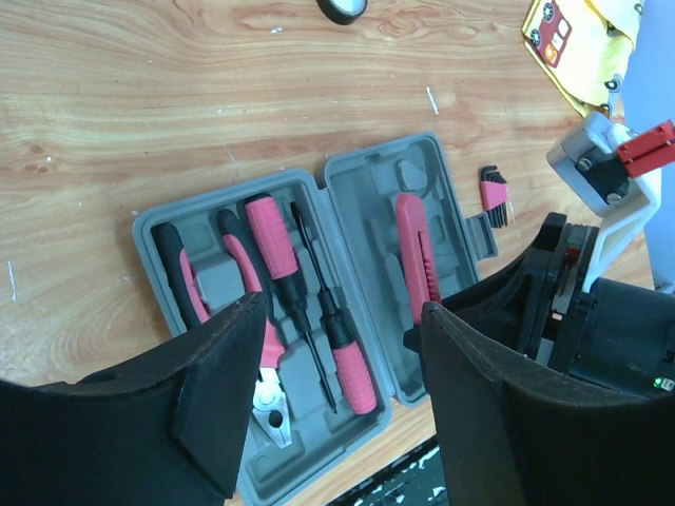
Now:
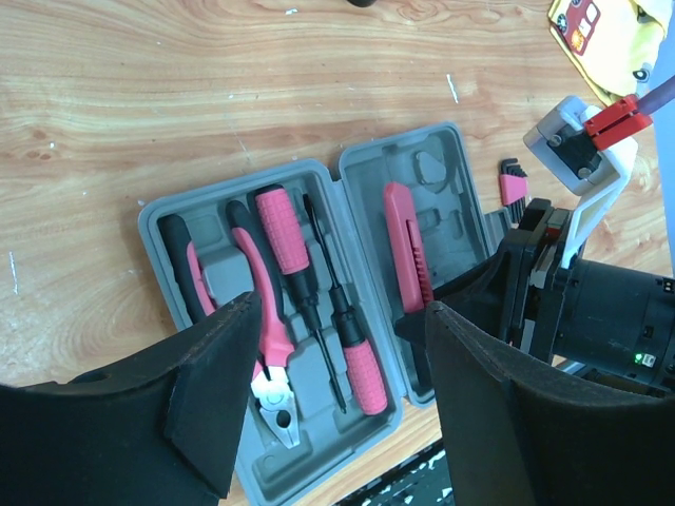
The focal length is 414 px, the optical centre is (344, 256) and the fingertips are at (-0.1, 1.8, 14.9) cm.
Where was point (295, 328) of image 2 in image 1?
[285, 330]
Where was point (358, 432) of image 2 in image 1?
[348, 431]
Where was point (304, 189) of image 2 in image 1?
[291, 197]
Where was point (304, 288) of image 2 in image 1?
[293, 292]
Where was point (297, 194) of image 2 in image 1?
[285, 202]
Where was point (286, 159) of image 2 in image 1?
[273, 169]
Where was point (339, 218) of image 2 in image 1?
[325, 225]
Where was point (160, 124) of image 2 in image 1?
[153, 138]
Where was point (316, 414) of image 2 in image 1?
[308, 414]
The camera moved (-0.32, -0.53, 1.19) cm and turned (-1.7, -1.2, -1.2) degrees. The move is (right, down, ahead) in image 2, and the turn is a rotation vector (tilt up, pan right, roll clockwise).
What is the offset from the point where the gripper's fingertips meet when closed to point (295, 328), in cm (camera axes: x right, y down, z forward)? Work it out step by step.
Same point in image 1: (285, 330)
Lens distortion: small, but the point shifts too little to triangulate reliably
Depth ≈ 27.1 cm
Right of the camera = (x − centre x) × depth ÷ focal length = (295 − 344) × 27.1 ÷ 414 = -3.2 cm
Down from the camera = (y − centre y) × depth ÷ focal length = (328 − 256) × 27.1 ÷ 414 = 4.7 cm
From the fingertips = (right, down, depth) − fingertips = (-3.2, 4.7, 27.1) − (-0.1, 1.8, 14.9) = (-3.1, 2.9, 12.2) cm
Between the fingers? no
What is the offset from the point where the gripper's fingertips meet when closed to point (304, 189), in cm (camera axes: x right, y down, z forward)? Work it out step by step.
Same point in image 1: (291, 197)
Lens distortion: small
Without the rotation = (291, 197) rotated by (1.7, 1.2, 1.2) degrees = (301, 184)
Shift in y = 184 − 189 = -5 px, too small to triangulate
Depth ≈ 27.5 cm
Right of the camera = (x − centre x) × depth ÷ focal length = (304 − 344) × 27.5 ÷ 414 = -2.7 cm
Down from the camera = (y − centre y) × depth ÷ focal length = (189 − 256) × 27.5 ÷ 414 = -4.5 cm
From the fingertips = (right, down, depth) − fingertips = (-2.7, -4.5, 27.5) − (-0.1, 1.8, 14.9) = (-2.6, -6.3, 12.6) cm
Between the fingers? no
